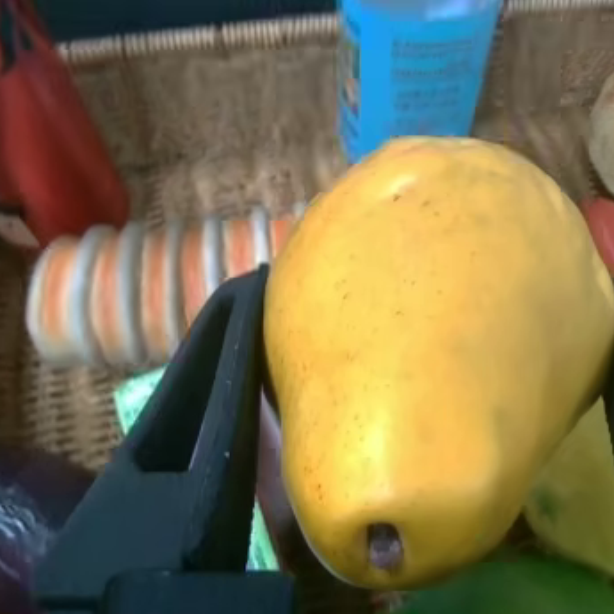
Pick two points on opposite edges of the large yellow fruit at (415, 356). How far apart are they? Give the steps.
True span ≈ 5.9 cm
Endpoints: (276, 263), (554, 450)
Span in the image = sqrt((554 - 276)^2 + (450 - 263)^2) = 335 px
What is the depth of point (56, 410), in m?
0.23
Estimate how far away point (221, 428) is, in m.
0.09
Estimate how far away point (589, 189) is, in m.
0.29
